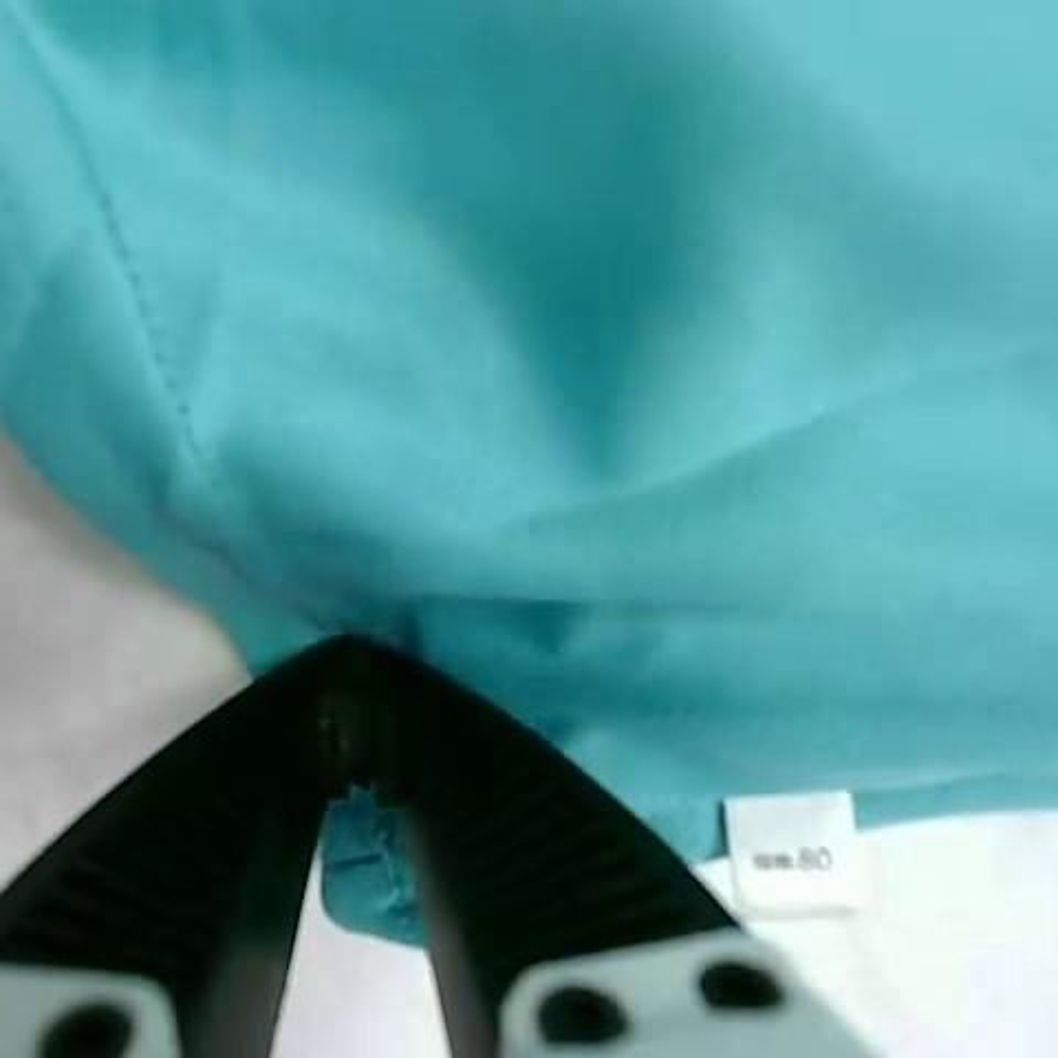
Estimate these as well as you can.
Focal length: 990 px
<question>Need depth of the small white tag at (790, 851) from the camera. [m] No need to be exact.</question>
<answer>0.14</answer>
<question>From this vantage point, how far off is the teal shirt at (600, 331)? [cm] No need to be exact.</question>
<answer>12</answer>
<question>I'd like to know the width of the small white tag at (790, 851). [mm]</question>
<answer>17</answer>
